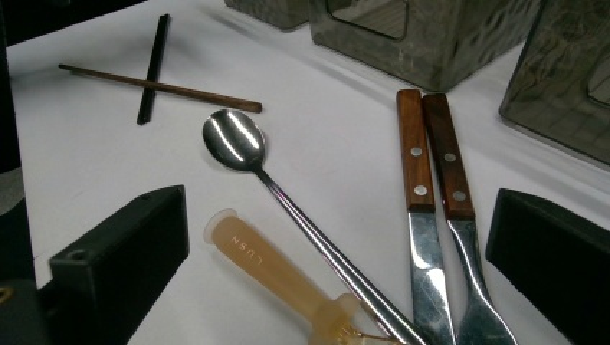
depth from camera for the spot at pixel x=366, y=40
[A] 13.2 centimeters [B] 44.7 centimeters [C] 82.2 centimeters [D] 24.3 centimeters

[D]

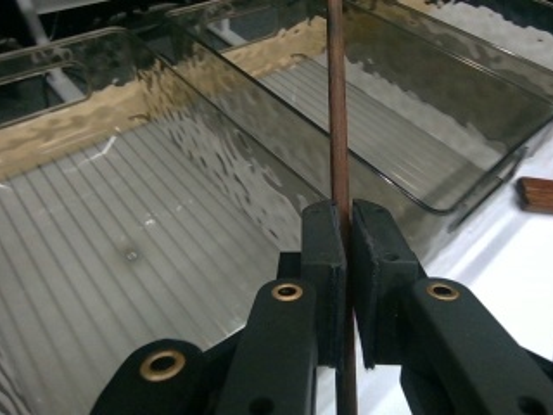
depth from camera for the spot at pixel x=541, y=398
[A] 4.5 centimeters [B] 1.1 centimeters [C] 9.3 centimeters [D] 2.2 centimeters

[A]

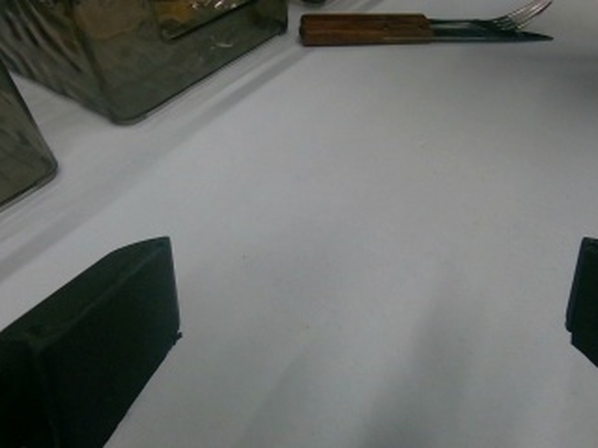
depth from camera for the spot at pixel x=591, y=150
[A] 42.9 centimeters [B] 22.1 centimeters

[B]

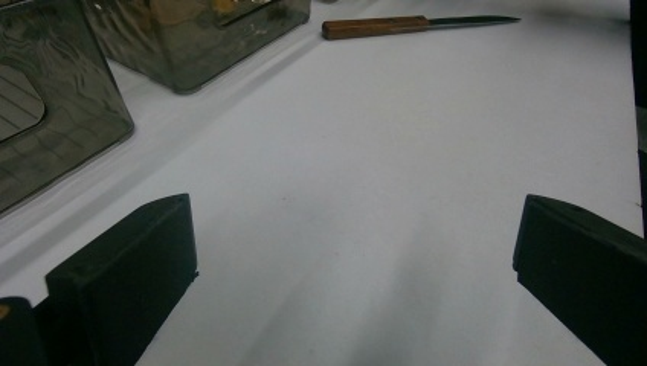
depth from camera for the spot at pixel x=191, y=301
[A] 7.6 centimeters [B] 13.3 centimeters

[B]

